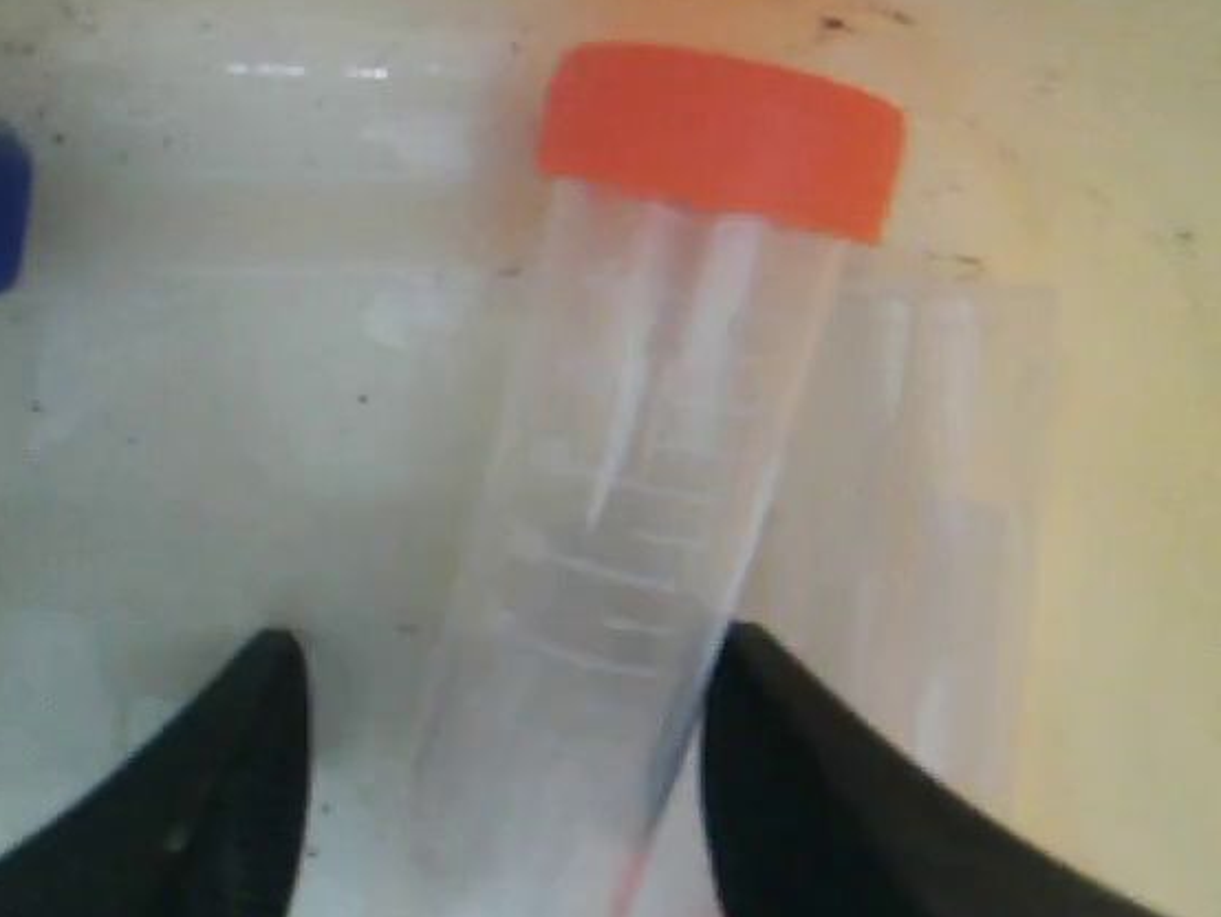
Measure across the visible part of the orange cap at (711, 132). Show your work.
Actual size ≈ 3.6 cm
Endpoints: (548, 100), (898, 170)
Apparent size = √((898 - 548)² + (170 - 100)²) = 357 px
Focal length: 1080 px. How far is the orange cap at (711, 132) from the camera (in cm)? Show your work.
Depth = focal length × actual size / apparent size = 1080 × 3.6 / 357 = 10.9 cm
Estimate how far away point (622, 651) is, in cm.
11.7
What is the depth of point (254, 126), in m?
0.108
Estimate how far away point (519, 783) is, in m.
0.121
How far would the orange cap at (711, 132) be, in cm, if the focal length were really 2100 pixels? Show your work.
Depth = focal length × actual size / apparent size = 2100 × 3.6 / 357 = 21.2 cm
